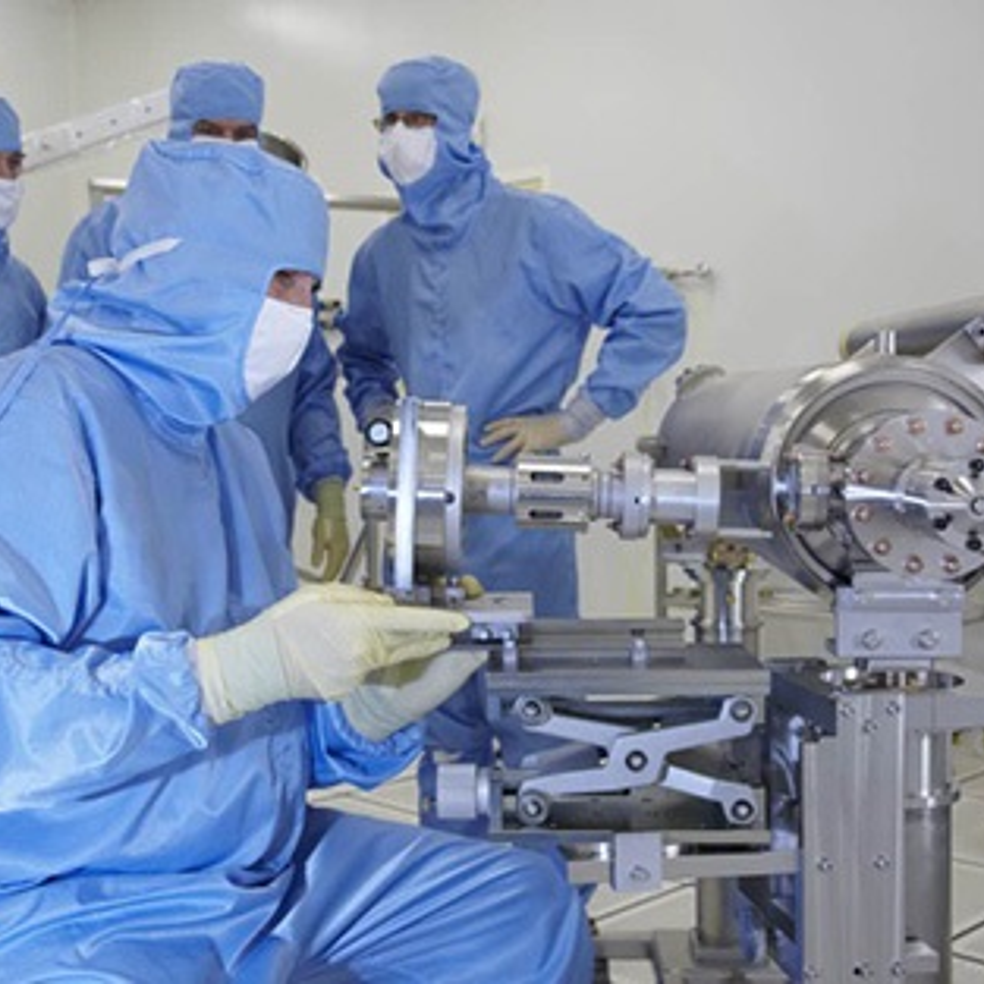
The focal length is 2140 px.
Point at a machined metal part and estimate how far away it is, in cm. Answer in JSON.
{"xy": [862, 466], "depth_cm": 209.6}
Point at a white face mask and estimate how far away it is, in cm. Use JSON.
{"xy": [275, 344], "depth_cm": 221.2}
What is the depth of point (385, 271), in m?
3.454
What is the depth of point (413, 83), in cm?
331.6
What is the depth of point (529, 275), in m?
3.310
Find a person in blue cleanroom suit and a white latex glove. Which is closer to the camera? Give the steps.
Person in blue cleanroom suit: at (495, 328), depth ~ 329.4 cm
White latex glove: at (315, 649), depth ~ 204.4 cm
Comparison: 204.4 < 329.4
Answer: white latex glove
